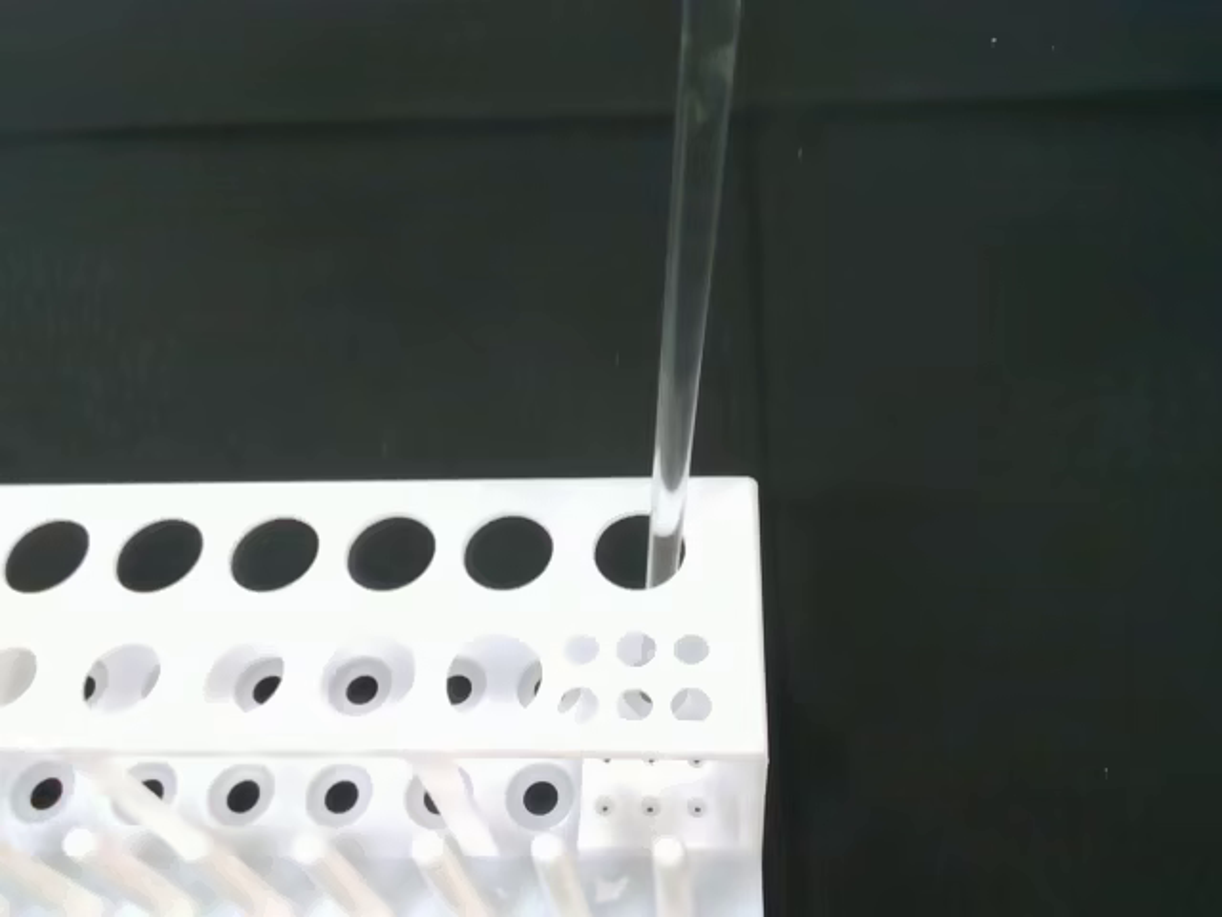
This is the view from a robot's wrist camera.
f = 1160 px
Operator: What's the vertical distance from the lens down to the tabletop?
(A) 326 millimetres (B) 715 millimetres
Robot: A
